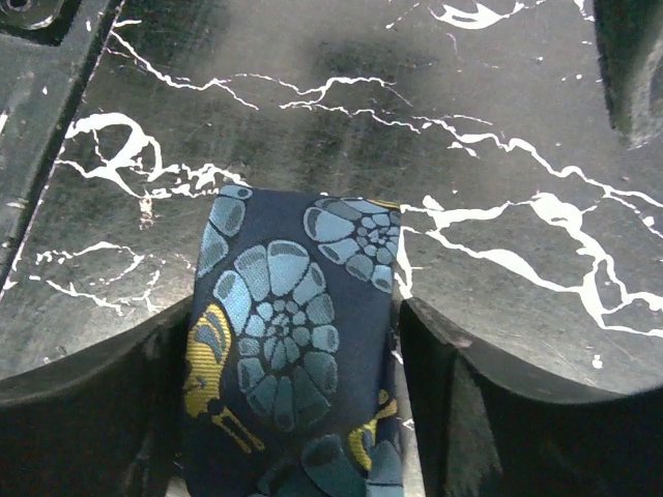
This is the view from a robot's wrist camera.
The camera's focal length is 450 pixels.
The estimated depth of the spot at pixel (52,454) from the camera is 62 mm.
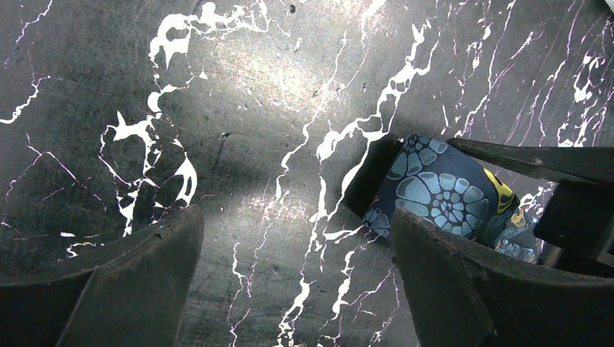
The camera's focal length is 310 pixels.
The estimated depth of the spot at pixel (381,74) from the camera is 202 mm.
